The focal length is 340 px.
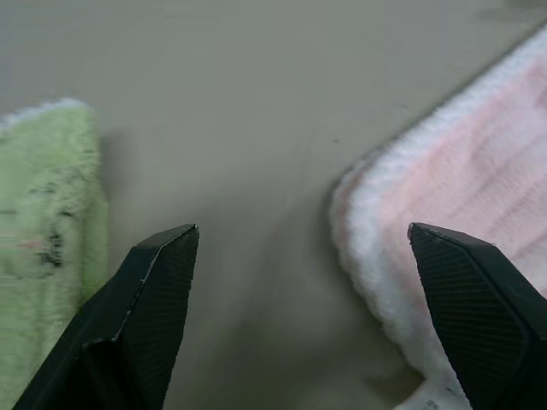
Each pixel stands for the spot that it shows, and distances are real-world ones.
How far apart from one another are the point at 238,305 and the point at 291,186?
0.06 m

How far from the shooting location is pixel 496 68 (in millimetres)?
170

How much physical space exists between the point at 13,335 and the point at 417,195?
0.464 ft

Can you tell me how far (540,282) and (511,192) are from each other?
0.04m

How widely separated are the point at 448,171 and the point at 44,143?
16.6cm

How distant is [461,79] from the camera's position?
0.555ft

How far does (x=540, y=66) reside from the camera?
0.543 ft

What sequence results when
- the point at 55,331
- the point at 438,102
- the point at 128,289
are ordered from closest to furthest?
1. the point at 128,289
2. the point at 55,331
3. the point at 438,102

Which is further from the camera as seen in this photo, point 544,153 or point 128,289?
point 544,153

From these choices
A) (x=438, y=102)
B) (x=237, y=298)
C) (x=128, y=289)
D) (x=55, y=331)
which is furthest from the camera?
(x=438, y=102)

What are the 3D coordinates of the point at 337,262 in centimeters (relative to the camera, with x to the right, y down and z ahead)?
(2.4, 2.1, 12.6)

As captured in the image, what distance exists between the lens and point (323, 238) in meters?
0.13

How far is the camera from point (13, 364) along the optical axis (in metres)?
0.09

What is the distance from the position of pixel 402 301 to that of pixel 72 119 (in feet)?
0.48

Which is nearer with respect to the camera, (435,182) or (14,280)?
(14,280)

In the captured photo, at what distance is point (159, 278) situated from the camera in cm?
7.3

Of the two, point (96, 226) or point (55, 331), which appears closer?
point (55, 331)

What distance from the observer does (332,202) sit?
0.14 meters

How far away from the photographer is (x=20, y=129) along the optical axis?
13.5cm

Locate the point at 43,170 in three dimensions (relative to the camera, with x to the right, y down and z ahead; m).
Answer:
(-0.088, -0.014, 0.127)

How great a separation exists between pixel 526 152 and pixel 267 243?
112 millimetres

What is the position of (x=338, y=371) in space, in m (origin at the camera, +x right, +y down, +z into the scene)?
(0.020, 0.052, 0.106)

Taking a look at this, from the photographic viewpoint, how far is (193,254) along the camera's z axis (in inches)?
4.01
